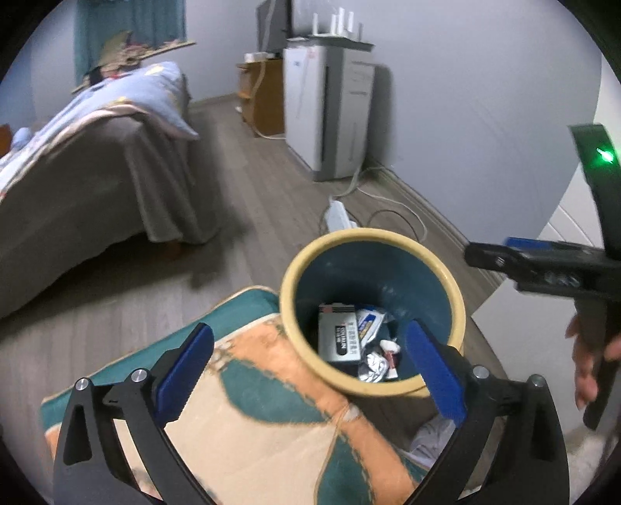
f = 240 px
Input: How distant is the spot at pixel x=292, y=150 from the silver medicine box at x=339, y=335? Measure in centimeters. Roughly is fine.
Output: Approximately 98 cm
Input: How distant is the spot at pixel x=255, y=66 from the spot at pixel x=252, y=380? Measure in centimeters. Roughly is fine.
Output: Approximately 144 cm
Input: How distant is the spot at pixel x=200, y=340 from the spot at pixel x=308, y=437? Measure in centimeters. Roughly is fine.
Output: Approximately 20 cm
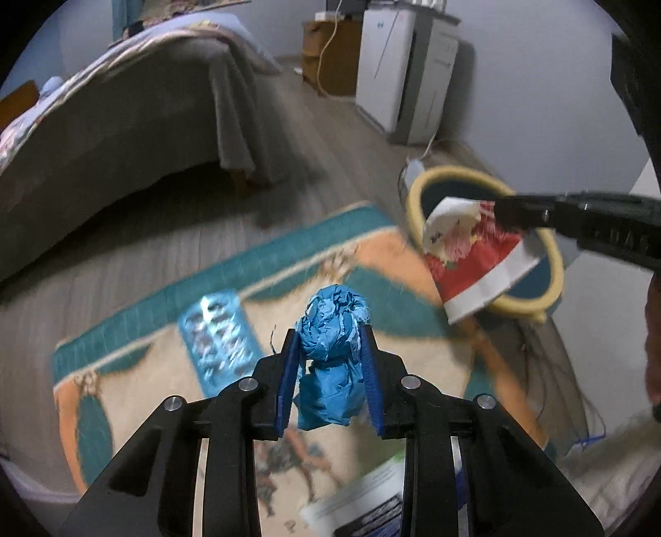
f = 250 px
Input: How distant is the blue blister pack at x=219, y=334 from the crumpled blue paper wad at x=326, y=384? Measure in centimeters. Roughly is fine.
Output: Approximately 14 cm
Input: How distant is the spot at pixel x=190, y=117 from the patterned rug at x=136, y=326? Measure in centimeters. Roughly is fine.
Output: Approximately 47 cm
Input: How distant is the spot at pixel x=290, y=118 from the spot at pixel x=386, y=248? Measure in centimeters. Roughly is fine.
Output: Approximately 103 cm
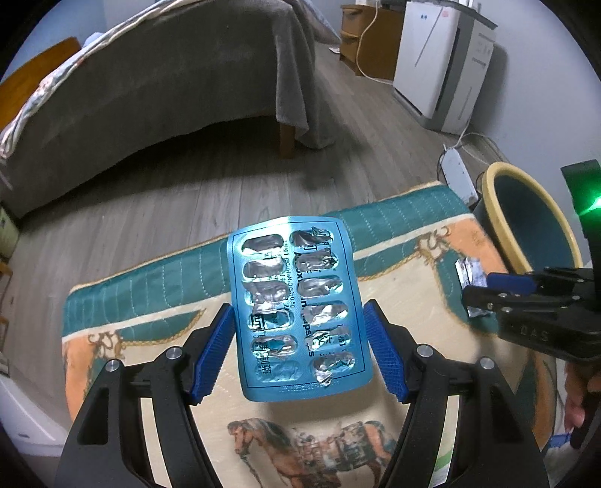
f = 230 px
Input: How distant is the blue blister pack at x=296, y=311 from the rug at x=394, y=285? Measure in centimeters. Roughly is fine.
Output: Approximately 11 cm
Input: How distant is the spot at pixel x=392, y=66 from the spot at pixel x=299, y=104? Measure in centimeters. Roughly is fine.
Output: Approximately 113 cm
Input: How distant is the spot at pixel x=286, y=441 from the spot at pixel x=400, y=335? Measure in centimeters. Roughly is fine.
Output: Approximately 13 cm
